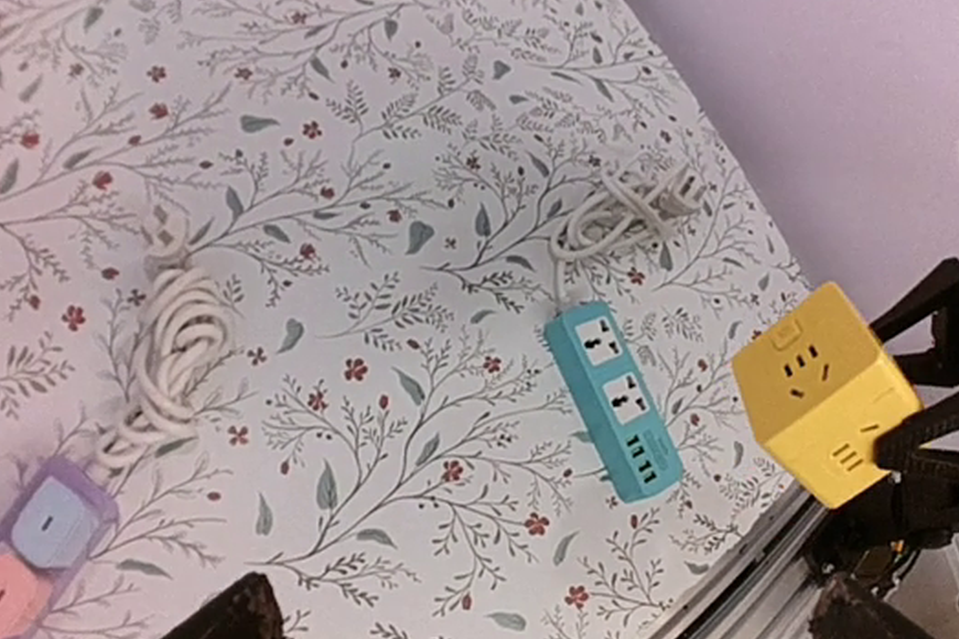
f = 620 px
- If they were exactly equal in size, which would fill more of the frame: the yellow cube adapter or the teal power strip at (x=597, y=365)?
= the yellow cube adapter
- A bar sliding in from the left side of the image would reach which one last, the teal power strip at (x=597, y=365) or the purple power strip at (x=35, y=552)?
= the teal power strip
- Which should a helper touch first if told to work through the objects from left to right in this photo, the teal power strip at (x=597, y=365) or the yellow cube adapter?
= the teal power strip
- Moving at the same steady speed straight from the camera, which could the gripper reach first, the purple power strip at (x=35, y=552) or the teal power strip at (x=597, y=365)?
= the purple power strip
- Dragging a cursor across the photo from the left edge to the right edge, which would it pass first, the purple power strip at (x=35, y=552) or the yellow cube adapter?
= the purple power strip
